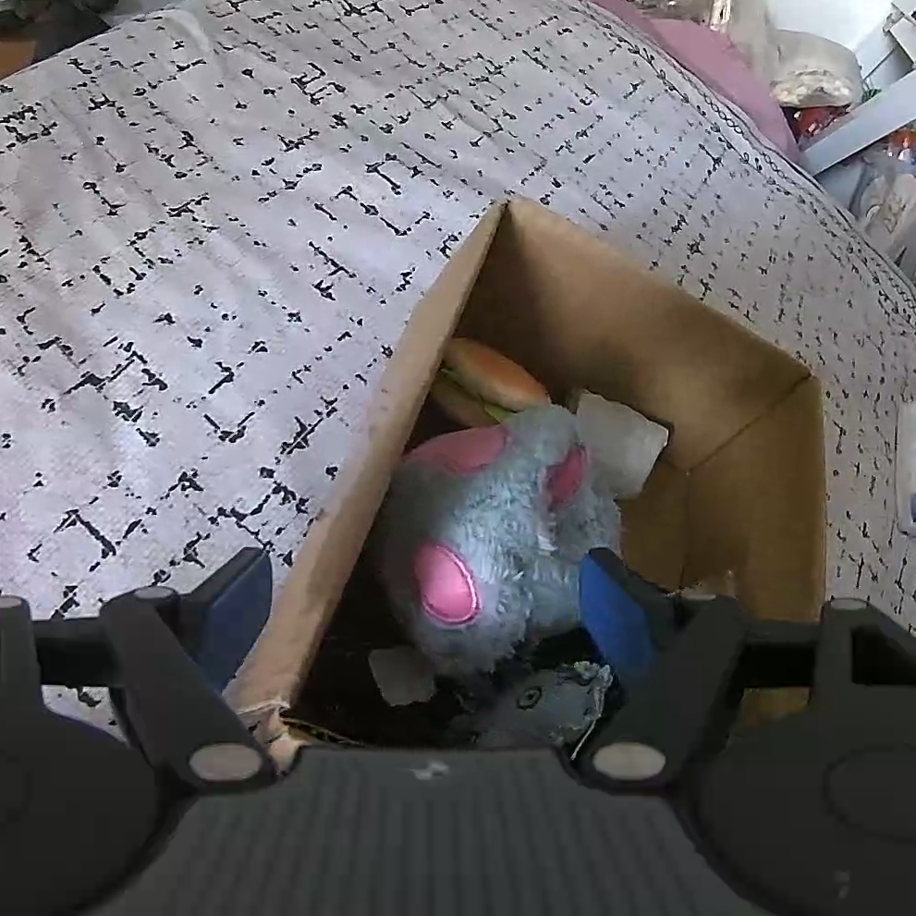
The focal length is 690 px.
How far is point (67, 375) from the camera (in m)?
0.244
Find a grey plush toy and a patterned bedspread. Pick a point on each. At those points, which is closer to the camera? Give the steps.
Grey plush toy: at (489, 520), depth: about 19.4 cm
Patterned bedspread: at (67, 349), depth: about 24.8 cm
Compare the depths: 19.4 < 24.8
Closer: grey plush toy
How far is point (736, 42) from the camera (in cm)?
73.4
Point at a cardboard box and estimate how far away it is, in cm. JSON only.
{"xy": [730, 512], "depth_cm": 27.7}
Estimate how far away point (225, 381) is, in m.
0.271
